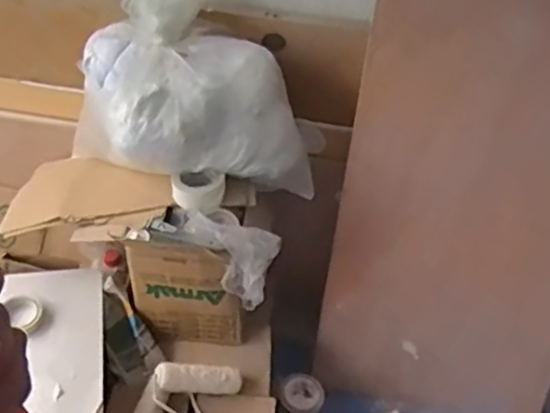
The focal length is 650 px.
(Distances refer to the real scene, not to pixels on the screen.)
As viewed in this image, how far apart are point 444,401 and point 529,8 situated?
919mm

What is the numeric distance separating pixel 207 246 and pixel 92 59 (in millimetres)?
489

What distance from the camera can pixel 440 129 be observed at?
1.464m

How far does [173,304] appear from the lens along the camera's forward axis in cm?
140.4

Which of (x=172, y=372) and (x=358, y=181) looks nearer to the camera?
(x=172, y=372)

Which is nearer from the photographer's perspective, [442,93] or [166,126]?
[166,126]

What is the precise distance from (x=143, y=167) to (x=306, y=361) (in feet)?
2.177

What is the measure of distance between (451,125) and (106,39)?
0.791m

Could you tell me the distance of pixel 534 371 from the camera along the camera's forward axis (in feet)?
5.130

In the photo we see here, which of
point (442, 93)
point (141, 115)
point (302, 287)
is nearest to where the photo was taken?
point (141, 115)

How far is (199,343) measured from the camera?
5.061ft

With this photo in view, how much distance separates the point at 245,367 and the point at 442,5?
0.893 meters

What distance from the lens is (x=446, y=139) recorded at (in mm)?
1470

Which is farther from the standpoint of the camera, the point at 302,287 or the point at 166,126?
the point at 302,287

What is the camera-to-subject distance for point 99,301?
137.7 cm

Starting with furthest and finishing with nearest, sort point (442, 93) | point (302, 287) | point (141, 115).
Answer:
point (302, 287)
point (442, 93)
point (141, 115)

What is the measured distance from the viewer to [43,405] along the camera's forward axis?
1215mm

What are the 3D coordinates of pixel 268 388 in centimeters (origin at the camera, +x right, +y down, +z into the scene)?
(-1.6, 40.5, 147.4)

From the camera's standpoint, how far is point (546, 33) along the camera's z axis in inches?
53.49

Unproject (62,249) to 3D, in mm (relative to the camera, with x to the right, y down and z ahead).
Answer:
(-532, 108, 1592)

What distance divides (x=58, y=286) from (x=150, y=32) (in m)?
0.586

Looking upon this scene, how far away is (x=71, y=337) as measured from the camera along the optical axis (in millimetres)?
1315

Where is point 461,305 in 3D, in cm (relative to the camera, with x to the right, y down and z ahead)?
(43.5, 23.0, 156.5)
